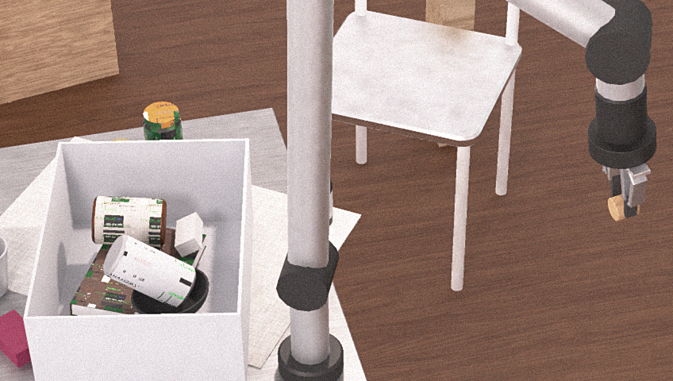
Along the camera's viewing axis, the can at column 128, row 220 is 239 centimetres out.
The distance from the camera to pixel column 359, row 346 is 359 centimetres.
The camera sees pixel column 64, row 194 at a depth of 250 centimetres.
